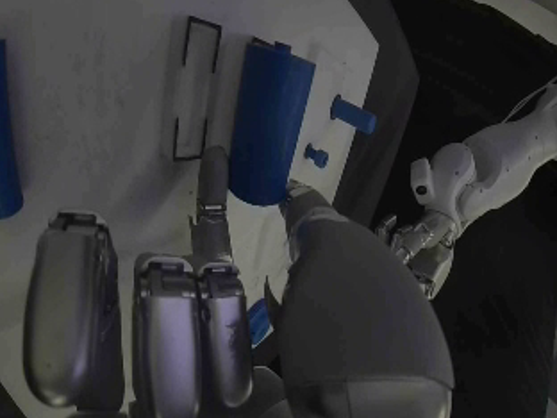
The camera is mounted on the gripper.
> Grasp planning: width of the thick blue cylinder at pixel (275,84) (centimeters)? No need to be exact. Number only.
3
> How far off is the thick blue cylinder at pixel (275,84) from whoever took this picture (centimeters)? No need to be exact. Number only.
10
